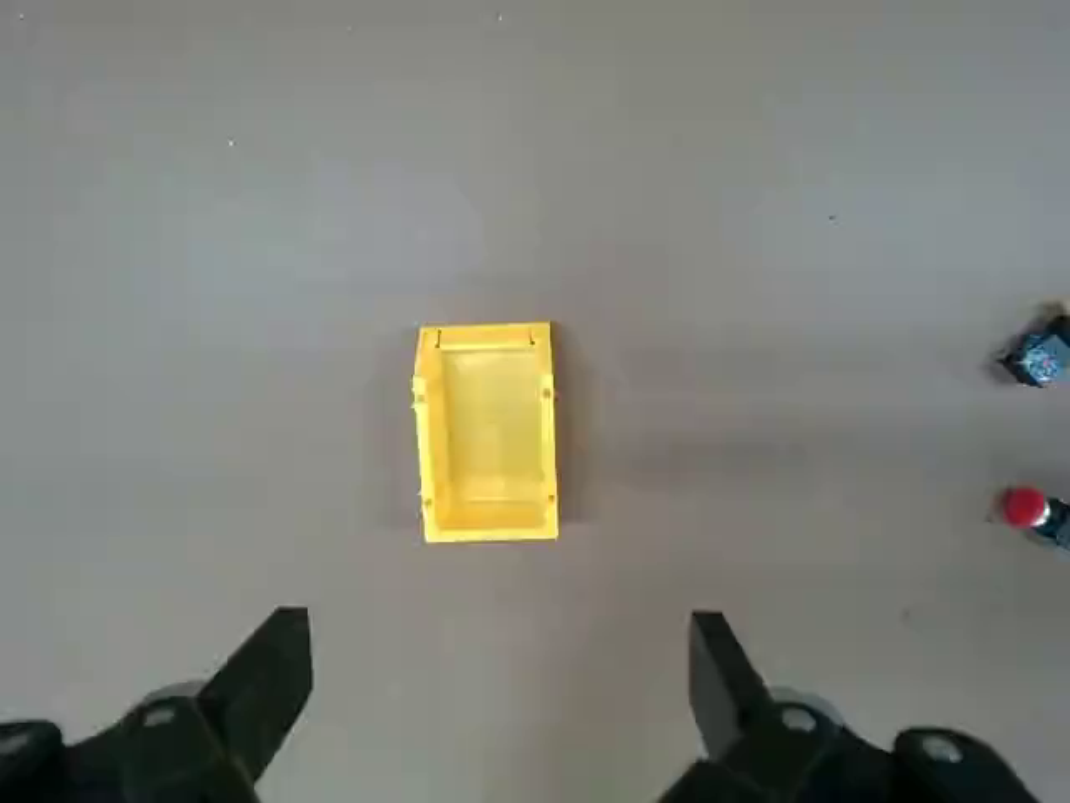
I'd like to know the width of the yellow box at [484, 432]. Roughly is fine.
Best guess: 11 cm.

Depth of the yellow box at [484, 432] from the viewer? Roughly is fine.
61 cm, roughly.

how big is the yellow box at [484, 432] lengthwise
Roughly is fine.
About 19 cm.

